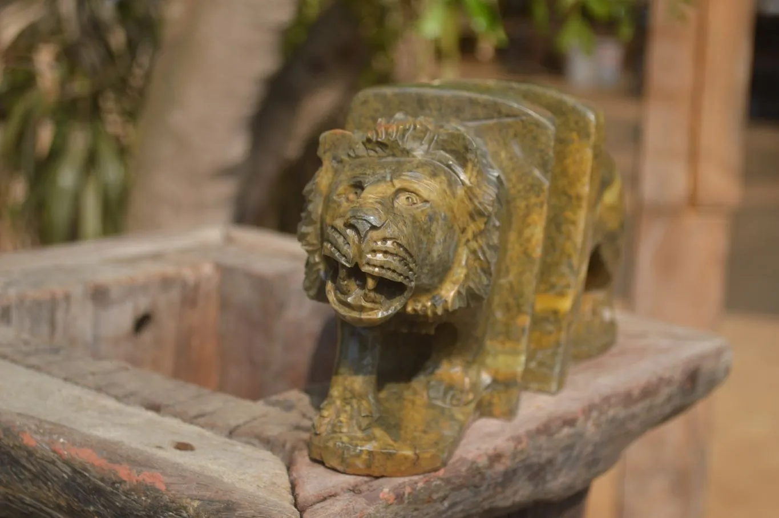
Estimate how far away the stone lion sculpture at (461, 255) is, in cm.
144.1
